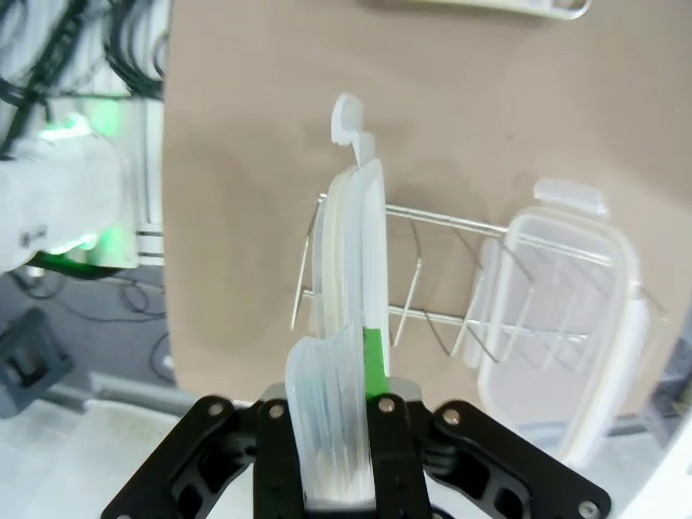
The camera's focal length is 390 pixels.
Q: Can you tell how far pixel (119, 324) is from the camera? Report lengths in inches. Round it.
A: Around 55 in.
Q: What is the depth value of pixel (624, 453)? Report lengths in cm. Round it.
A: Around 146 cm.
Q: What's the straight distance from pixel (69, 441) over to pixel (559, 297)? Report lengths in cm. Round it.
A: Around 182 cm.
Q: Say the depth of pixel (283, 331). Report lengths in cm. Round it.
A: Around 37 cm.
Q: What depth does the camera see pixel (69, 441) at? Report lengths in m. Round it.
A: Around 1.27 m.
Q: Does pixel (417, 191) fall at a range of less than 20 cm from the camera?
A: Nope.
